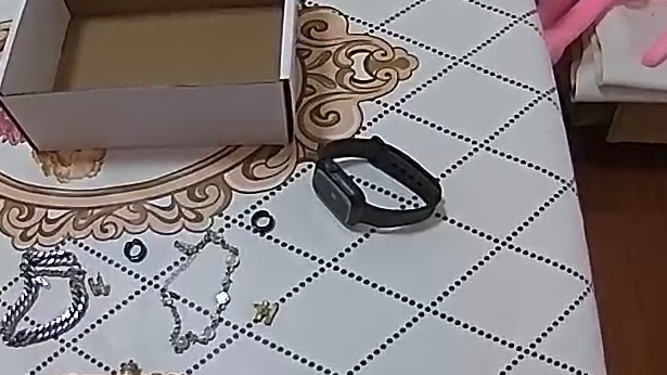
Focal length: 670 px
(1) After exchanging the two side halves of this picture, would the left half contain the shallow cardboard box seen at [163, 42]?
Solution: no
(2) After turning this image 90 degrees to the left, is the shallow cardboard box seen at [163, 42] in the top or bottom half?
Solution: bottom
